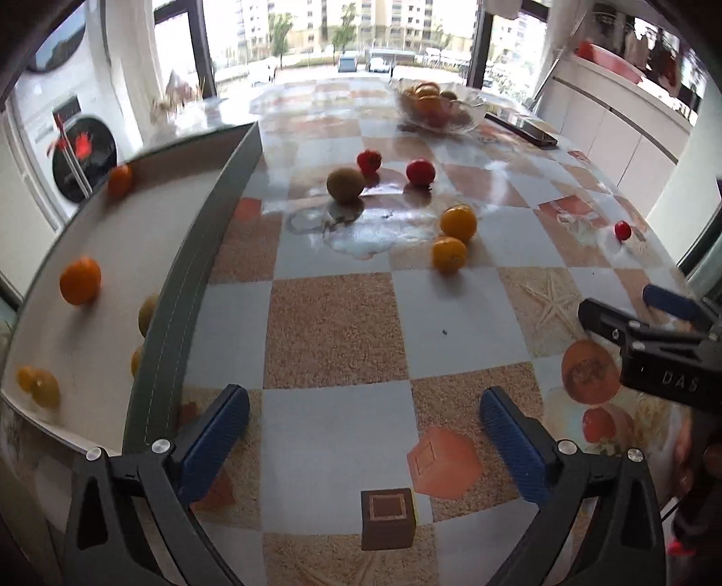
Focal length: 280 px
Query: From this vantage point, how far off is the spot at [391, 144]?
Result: 9.6 in
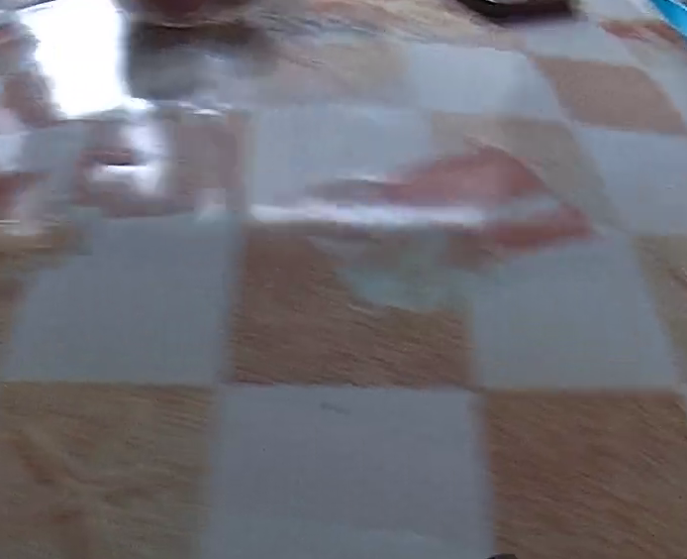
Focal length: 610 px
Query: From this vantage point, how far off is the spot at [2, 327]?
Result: 6.4 in
